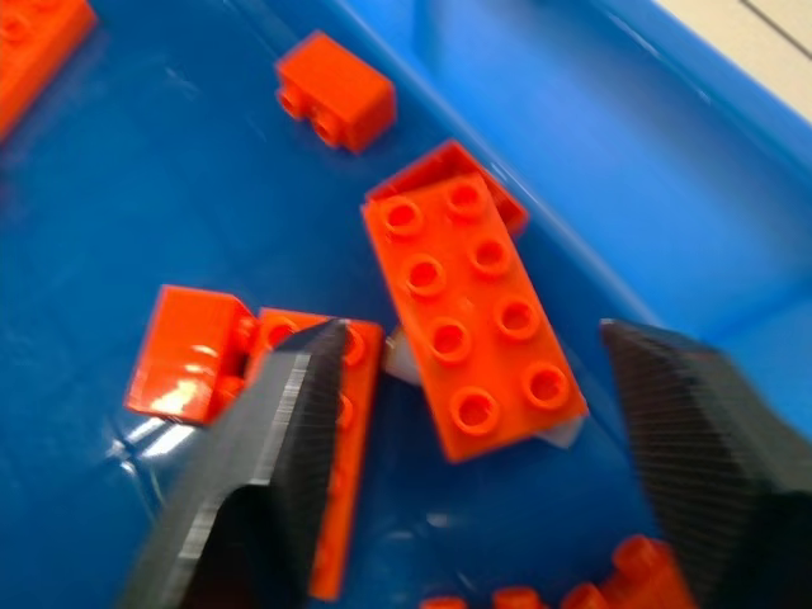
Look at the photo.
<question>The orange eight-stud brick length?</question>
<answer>I'd say 60 mm.</answer>
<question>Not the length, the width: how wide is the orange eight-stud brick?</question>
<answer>About 30 mm, judging by the image.</answer>
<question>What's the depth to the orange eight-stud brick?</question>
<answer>Roughly 110 mm.</answer>
